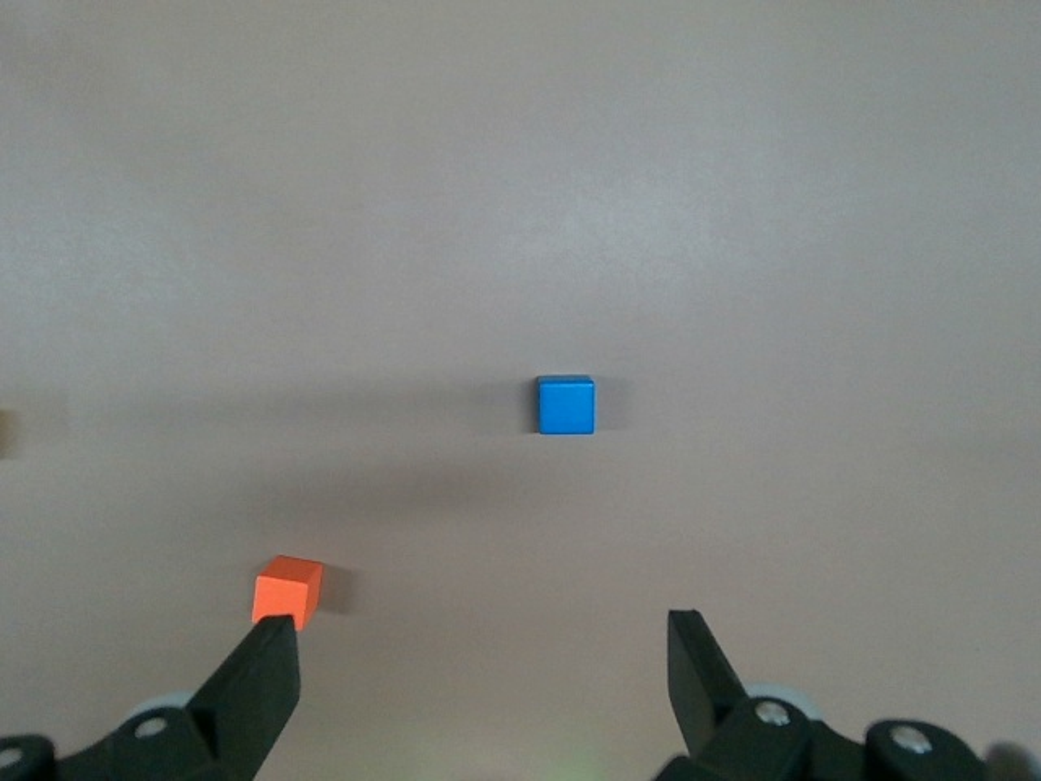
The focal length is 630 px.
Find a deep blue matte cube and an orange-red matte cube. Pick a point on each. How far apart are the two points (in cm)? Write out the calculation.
Deep blue matte cube: pixel (566, 405), depth ≈ 57.1 cm
Orange-red matte cube: pixel (288, 588), depth ≈ 59.7 cm
Gap across the image ≈ 31.5 cm
Depth gap = 59.7 - 57.1 = 2.6 cm
Straight-line distance = √(gap across the image² + depth gap²) = √(31.5² + 2.6²) = 31.6 cm
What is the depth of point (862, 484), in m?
0.631
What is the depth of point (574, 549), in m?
0.641
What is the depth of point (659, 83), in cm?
57.2
